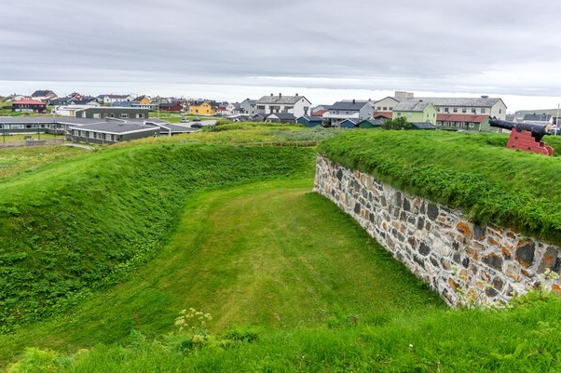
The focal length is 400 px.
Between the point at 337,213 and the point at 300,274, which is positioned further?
the point at 337,213

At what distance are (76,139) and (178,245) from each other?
192ft

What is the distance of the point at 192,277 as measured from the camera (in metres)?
12.5

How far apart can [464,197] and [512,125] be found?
5721 mm

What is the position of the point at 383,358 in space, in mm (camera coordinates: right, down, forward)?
(1245, 2084, 4789)

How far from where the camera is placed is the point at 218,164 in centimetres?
2966

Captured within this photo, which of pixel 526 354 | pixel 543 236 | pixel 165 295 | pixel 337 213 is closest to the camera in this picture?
pixel 526 354

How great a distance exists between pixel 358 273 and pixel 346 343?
7.06m

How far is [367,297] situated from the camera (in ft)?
35.0

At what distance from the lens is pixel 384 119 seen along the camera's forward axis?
7614 cm

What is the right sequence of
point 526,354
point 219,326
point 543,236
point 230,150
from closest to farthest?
1. point 526,354
2. point 543,236
3. point 219,326
4. point 230,150

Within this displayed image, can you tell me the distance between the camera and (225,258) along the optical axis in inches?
543

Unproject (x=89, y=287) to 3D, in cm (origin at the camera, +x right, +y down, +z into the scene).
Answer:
(-566, 302, 1174)

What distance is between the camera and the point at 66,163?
25.6m

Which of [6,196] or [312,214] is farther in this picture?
[312,214]

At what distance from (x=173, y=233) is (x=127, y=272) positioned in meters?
3.83

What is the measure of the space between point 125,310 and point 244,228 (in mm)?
6914

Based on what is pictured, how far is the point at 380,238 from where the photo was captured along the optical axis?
13770 mm

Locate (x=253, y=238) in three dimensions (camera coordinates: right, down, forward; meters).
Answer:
(-1.04, 2.04, 15.44)

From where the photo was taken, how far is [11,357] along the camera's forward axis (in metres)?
8.48

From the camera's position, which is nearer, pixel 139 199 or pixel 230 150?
pixel 139 199

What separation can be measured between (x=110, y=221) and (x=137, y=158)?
32.8 feet

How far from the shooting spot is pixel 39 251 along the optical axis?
12121 mm
